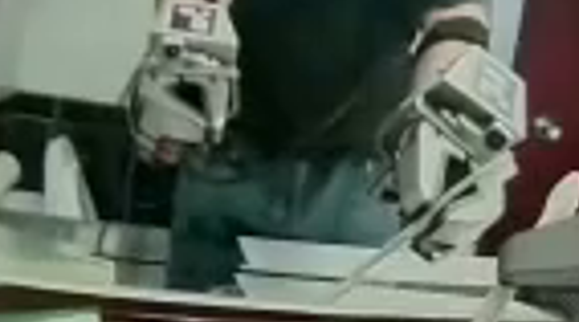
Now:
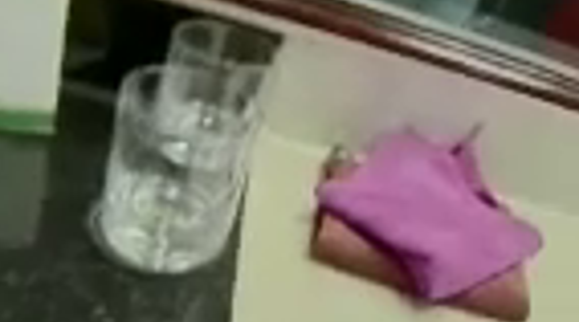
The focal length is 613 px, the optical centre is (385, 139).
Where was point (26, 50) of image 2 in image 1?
out of view
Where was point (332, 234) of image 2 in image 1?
out of view
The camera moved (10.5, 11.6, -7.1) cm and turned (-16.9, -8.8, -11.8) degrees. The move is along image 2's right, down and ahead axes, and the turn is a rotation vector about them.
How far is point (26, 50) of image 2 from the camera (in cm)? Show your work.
In image 1: out of view, so can't triangulate
Depth ~ 37.4 cm
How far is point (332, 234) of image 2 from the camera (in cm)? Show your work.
In image 1: out of view, so can't triangulate
Depth ~ 38.6 cm
